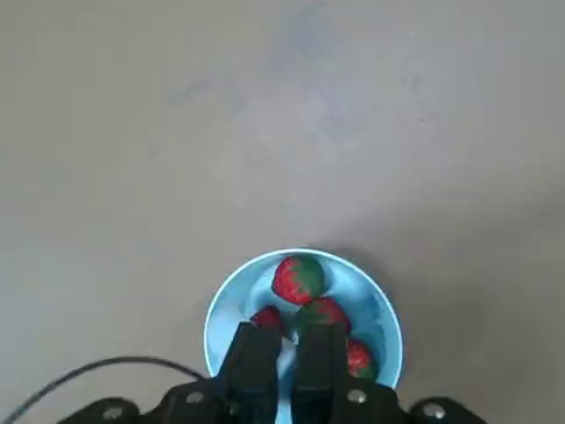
The 3D distance between the blue bowl at (230, 306) and the point at (344, 42) comes to 190 millimetres.
From where the picture was taken, the point at (199, 159) is about 324 millimetres away.
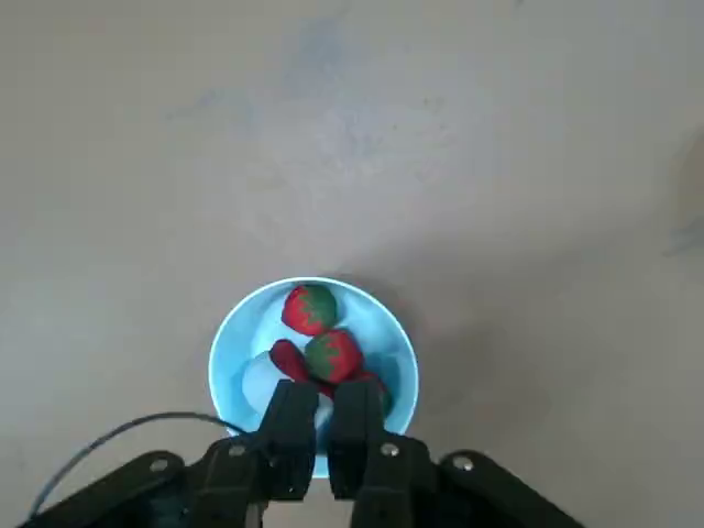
The 3D distance between the point at (513, 161) and the small round light-blue bowl at (232, 334) comes to 203 millimetres.
From where the picture was taken, the point at (438, 204) is about 272 millimetres away.
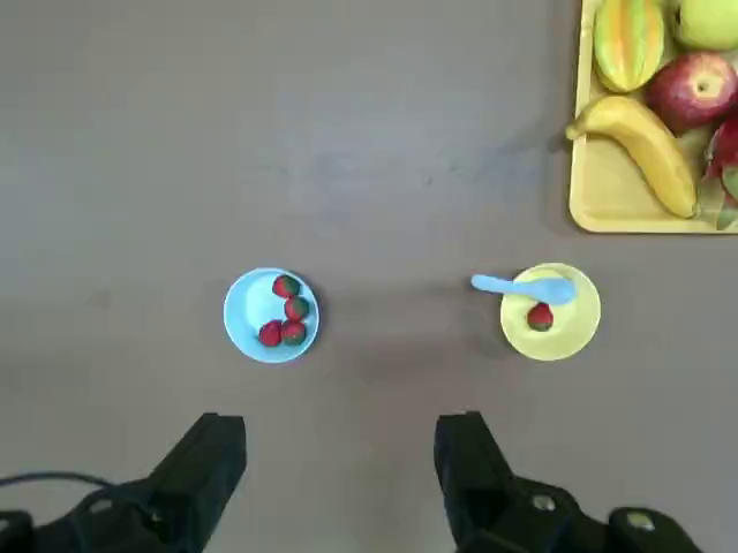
The 3D distance between the banana at (646, 151) and the point at (565, 100) comes to 111 millimetres.
From where the picture was taken, the yellow bowl at (554, 334) is about 563 millimetres away.
